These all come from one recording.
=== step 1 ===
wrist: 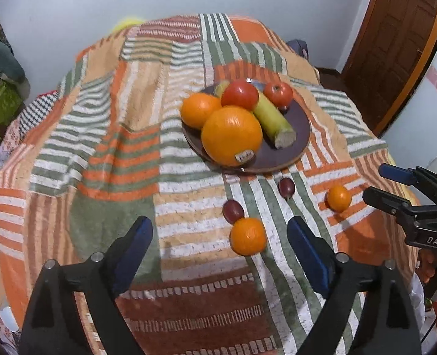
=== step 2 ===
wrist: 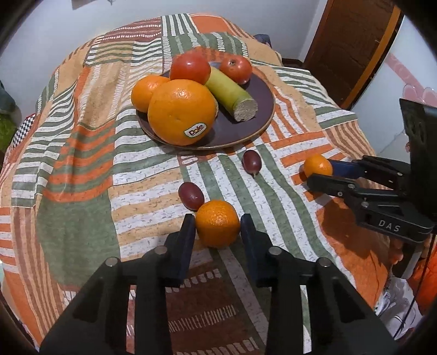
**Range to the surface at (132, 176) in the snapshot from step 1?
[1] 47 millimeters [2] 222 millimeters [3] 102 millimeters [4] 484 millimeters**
[2] 222 millimeters

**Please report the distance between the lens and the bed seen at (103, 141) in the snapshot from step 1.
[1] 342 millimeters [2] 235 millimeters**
[2] 235 millimeters

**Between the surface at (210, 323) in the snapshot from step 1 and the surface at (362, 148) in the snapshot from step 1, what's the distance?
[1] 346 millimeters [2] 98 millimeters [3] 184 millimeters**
[1] 346 millimeters

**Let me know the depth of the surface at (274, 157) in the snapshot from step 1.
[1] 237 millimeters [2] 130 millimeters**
[1] 237 millimeters

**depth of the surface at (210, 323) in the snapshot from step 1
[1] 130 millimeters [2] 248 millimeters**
[1] 130 millimeters

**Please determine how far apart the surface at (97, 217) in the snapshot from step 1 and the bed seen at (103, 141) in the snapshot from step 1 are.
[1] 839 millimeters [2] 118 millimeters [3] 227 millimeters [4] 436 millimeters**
[2] 118 millimeters

